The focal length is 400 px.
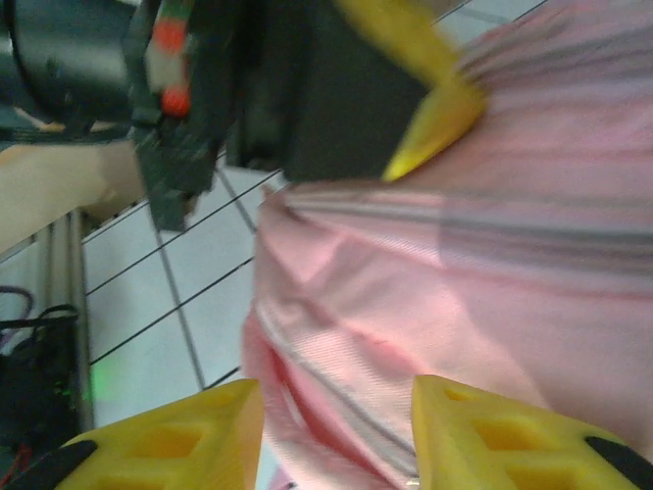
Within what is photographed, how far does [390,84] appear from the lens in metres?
0.11

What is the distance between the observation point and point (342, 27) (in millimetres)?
95

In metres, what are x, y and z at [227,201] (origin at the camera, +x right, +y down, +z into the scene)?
(-0.115, -0.055, 0.467)

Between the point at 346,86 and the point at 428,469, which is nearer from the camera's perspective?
the point at 428,469

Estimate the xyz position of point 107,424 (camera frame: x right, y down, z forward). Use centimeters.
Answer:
(-18.3, 14.6, 33.4)

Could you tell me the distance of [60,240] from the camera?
0.54 metres

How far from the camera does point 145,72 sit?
0.08 meters

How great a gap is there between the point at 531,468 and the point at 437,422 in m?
0.02

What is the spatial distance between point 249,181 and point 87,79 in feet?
1.23

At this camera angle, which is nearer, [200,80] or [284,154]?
[200,80]

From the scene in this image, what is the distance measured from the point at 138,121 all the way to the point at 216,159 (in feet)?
0.06

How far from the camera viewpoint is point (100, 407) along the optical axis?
0.35 meters

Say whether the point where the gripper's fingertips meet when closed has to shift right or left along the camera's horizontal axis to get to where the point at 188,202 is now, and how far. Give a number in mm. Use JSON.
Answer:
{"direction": "left", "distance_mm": 40}

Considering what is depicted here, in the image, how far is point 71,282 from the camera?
470 mm

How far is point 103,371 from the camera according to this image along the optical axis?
371mm

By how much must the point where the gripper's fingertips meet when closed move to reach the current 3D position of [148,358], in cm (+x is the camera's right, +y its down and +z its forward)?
(-16.3, 6.4, 26.9)

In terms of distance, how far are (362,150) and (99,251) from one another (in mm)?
471

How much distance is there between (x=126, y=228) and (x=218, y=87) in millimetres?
478

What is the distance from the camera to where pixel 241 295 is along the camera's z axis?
0.37m

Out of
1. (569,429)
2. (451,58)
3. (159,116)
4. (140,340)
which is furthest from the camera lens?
(140,340)

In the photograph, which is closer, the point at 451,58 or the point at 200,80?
the point at 200,80

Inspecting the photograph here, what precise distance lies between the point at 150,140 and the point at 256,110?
38 mm

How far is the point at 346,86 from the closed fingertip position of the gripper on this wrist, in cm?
7.9

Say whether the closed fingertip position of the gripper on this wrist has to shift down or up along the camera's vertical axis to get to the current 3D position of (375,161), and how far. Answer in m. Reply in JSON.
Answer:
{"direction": "up", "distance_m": 0.062}

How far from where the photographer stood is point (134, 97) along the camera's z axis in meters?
0.09

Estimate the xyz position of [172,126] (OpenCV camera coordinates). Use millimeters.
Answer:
(-35, -28, 92)

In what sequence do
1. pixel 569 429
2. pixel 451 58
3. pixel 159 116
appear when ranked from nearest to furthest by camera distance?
pixel 569 429 < pixel 159 116 < pixel 451 58
